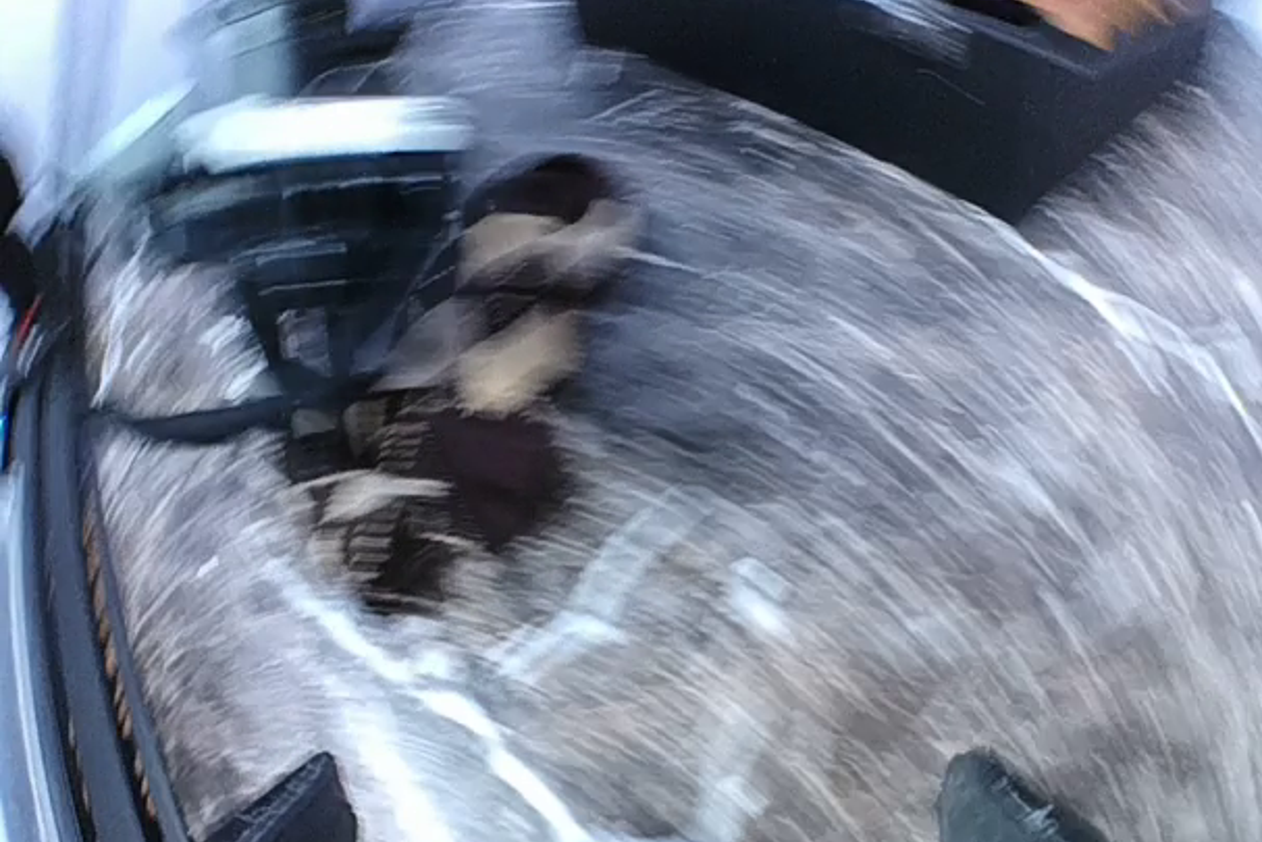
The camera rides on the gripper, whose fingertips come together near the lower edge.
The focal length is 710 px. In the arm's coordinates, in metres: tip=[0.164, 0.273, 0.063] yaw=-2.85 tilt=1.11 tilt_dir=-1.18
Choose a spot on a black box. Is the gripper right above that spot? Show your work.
Black box: at (959, 88)
Going straight down, the gripper lands at: (701, 840)
Error right in the picture ≈ 0.109 m
Error up in the picture ≈ 0.211 m
Picture right, in the arm's axes = (cos(yaw), sin(yaw)) = (cos(-2.85), sin(-2.85)) = (-0.958, -0.287)
Picture up, in the arm's axes = (-sin(yaw), cos(yaw)) = (0.287, -0.958)
Move = error right * picture right + error up * picture up = 0.109 * (-0.958, -0.287) + 0.211 * (0.287, -0.958) = (-0.044, -0.233) m
Target = tip + move = (0.164, 0.273) + (-0.044, -0.233) = (0.120, 0.040) m
Length of the move = sqrt((-0.044)^2 + (-0.233)^2) = 0.237 m
Lined up (within 0.02 m)? 0.237 >= 0.02, so no
